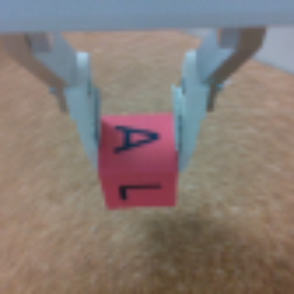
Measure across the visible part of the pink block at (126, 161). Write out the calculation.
Physical span ≈ 3.6 cm
Edge pixels: (98, 163), (175, 158)
Apparent span = √((175 − 98)² + (163 − 158)²) = 77 px
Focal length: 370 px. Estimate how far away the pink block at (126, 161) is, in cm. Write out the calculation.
Distance from the camera = focal length × physical span ÷ apparent span = 370 × 3.6 ÷ 77 = 17.3 cm
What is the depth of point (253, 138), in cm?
26.8
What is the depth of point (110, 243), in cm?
23.1
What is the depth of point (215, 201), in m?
0.240
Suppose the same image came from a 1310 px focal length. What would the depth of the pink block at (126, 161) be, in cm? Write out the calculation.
Distance from the camera = focal length × physical span ÷ apparent span = 1310 × 3.6 ÷ 77 = 61.2 cm
